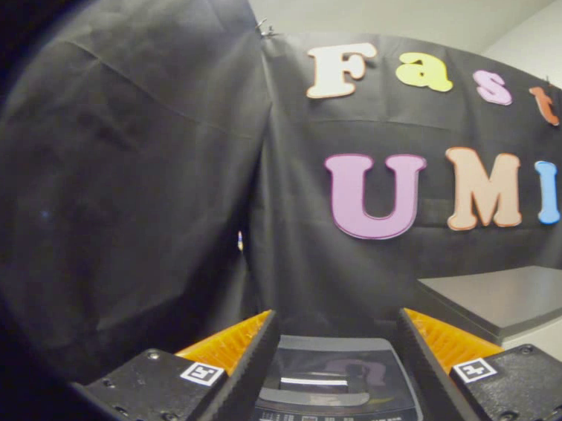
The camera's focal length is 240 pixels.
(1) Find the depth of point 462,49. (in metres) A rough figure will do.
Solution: 0.72
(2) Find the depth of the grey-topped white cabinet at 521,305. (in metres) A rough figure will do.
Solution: 0.19
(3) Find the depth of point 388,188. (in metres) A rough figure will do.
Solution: 0.70
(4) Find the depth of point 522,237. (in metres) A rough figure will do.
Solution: 0.53
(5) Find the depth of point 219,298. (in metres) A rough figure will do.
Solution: 0.59
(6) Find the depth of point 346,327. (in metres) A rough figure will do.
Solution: 0.72
